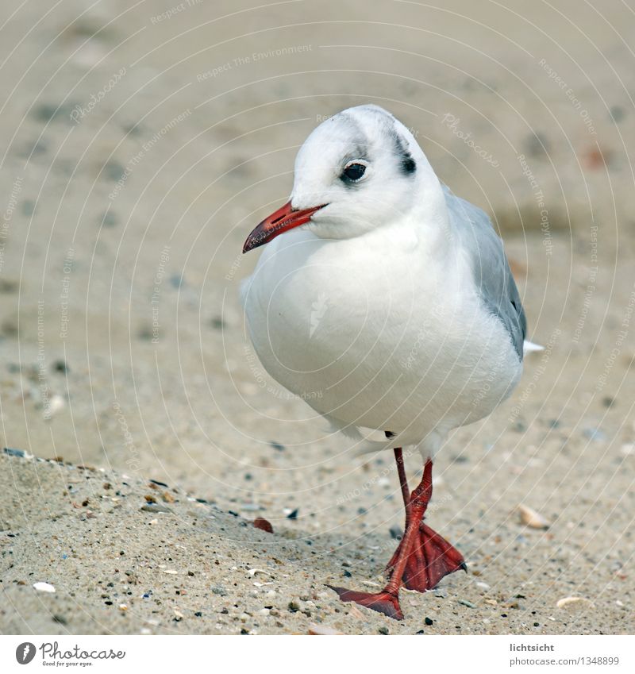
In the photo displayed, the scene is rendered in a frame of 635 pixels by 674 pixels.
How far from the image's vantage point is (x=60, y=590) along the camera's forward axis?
13.3ft

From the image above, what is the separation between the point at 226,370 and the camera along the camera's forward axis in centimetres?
808

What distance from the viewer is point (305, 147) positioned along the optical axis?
4004 millimetres

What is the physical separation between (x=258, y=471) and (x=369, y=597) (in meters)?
2.27

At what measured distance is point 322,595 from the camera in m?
4.53

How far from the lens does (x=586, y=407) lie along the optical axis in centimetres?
795

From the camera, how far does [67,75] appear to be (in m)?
12.2

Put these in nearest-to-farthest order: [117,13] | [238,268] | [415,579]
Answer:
[415,579] < [238,268] < [117,13]

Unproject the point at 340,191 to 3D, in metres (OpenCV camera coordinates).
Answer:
(0.09, -0.58, 4.02)

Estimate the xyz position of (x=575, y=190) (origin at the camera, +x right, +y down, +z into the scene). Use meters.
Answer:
(2.65, -1.51, 10.34)

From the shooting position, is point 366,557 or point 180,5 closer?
point 366,557

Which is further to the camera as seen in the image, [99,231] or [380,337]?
[99,231]

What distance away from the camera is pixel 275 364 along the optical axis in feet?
14.9

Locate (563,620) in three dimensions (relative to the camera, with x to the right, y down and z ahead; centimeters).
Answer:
(121, 140, 494)

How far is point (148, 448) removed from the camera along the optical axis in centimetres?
662

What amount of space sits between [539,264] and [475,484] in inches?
142

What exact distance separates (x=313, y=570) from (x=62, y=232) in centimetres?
577

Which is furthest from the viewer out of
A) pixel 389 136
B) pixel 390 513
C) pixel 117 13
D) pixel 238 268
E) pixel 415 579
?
pixel 117 13

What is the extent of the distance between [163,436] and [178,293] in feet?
7.84

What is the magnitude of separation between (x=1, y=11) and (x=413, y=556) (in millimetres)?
11411

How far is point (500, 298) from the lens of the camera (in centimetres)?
494

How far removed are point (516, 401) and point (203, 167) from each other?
4.70 meters

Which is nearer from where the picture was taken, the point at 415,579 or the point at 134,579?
the point at 134,579
